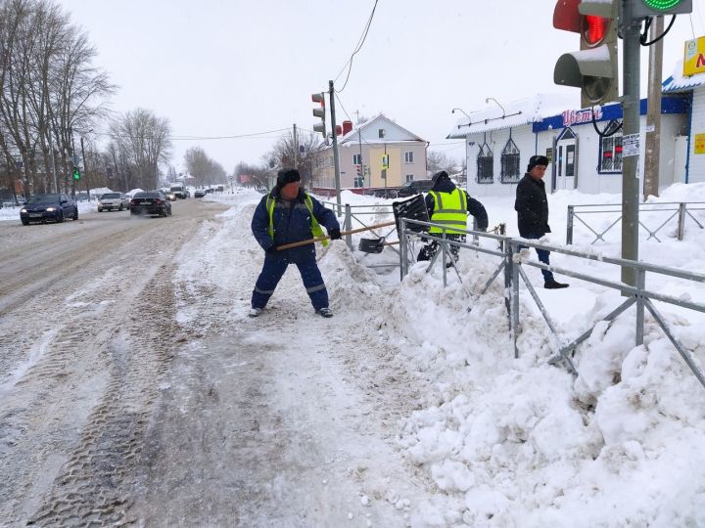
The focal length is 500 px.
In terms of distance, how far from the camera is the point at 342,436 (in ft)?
10.9

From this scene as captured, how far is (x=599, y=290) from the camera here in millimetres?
4941

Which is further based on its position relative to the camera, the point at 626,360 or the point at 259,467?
the point at 259,467

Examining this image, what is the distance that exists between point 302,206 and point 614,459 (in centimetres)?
466

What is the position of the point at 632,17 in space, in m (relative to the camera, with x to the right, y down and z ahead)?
(1.90, -1.68, 3.42)

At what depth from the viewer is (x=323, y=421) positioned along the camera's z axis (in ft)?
11.6

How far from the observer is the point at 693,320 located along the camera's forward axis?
2984 mm

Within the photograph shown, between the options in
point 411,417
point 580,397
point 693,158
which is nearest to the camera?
point 580,397

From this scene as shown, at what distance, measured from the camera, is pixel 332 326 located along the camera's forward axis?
568 cm

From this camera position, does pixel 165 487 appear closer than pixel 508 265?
Yes

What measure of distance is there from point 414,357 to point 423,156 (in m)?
58.0

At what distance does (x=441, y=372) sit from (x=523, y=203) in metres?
3.09

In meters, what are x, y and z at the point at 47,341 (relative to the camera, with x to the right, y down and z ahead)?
(-3.12, 0.80, 5.17)

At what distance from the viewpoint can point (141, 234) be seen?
15914mm

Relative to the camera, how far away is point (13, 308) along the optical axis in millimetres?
6523

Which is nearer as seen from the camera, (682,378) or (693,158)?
(682,378)

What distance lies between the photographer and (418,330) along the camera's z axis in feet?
15.2

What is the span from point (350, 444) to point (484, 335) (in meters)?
1.30

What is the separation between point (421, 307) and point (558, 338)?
1.95 metres

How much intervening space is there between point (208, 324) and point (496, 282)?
3.44 m

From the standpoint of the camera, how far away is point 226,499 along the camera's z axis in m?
2.71

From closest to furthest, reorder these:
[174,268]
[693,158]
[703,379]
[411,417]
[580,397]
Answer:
[703,379] → [580,397] → [411,417] → [174,268] → [693,158]

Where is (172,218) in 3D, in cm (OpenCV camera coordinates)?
(-840, -213, 2359)
